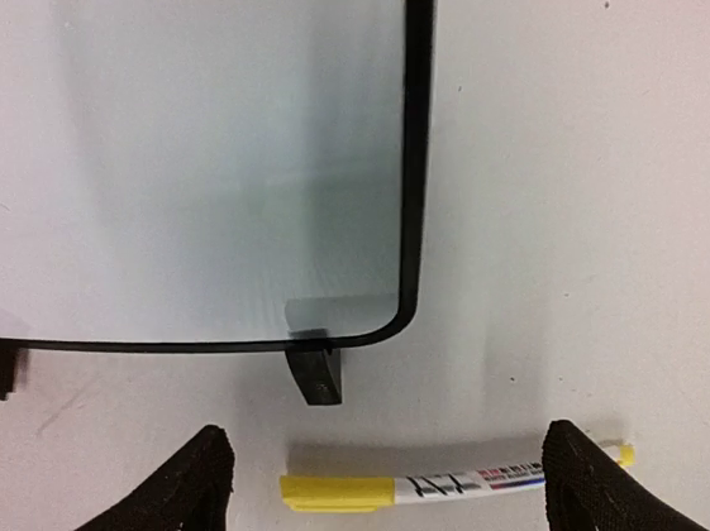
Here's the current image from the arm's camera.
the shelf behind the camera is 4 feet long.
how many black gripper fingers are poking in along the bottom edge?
there are two of them.
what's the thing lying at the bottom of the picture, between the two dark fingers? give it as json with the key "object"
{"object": "white and yellow pen or marker"}
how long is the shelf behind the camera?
the shelf is 4 feet long.
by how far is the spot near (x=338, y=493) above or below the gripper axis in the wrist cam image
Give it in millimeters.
Should be 61 mm down.
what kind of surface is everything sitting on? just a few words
a plain, pale surface
